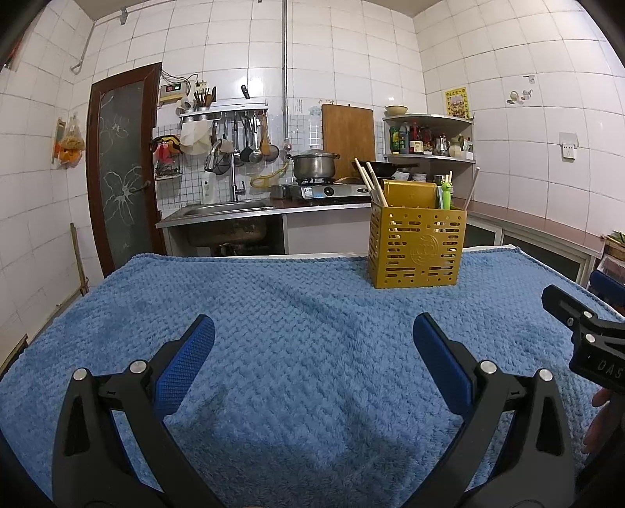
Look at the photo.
[request] How much distance separates the camera from the towel @ column 312, row 312?
[reply] The image puts the towel @ column 312, row 312 at a depth of 12.1 inches.
[request] quick check: the spot at pixel column 202, row 386 or the spot at pixel column 119, row 171 closer to cam?
[reply] Comparing the spot at pixel column 202, row 386 with the spot at pixel column 119, row 171, the nearer to the camera is the spot at pixel column 202, row 386.
[request] How far back from the lens is the spot at pixel column 425, row 371?
[reply] The spot at pixel column 425, row 371 is at a depth of 7.8 inches.
[request] Could you estimate how far the spot at pixel column 212, row 408 is from the camera?
[reply] The spot at pixel column 212, row 408 lies at roughly 6.4 inches from the camera.
[request] distance between the towel @ column 312, row 312 and the spot at pixel column 152, row 130?
[reply] The direct distance between the towel @ column 312, row 312 and the spot at pixel column 152, row 130 works out to 67.8 inches.
[request] How far does the spot at pixel column 226, row 223 lie from the point of view of this shot?
[reply] The range from the camera to the spot at pixel column 226, row 223 is 44.4 inches.
[request] Say the depth of the spot at pixel column 367, row 238.
[reply] The distance between the camera and the spot at pixel column 367, row 238 comes out to 54.2 inches.
